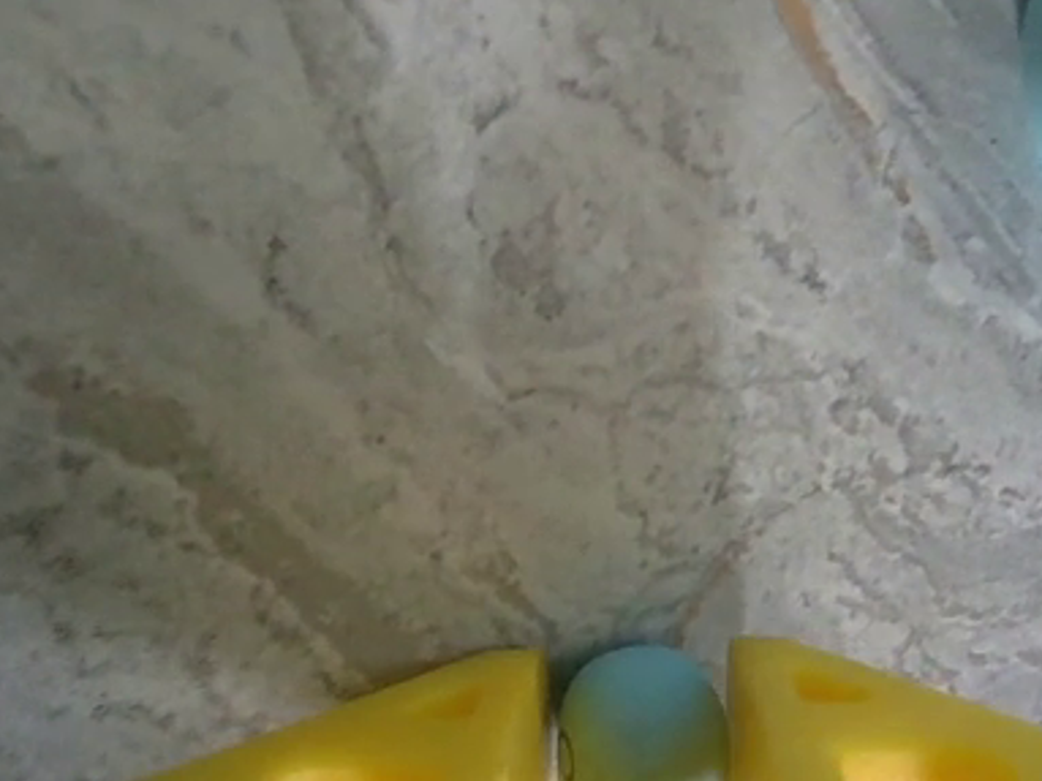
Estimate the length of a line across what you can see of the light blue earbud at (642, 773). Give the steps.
Actual size ≈ 1.4 cm
Edge pixels: (562, 776), (725, 770)
Size in pixels = √((725 - 562)² + (776 - 770)²) = 163 px
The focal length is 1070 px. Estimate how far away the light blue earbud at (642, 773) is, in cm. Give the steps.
Distance from the camera = focal length · actual size / size in pixels = 1070 · 1.4 / 163 = 9.2 cm
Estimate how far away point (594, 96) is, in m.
0.08
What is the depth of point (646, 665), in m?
0.09
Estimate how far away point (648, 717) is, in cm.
8.7
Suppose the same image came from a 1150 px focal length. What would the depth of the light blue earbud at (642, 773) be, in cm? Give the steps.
Distance from the camera = focal length · actual size / size in pixels = 1150 · 1.4 / 163 = 9.9 cm
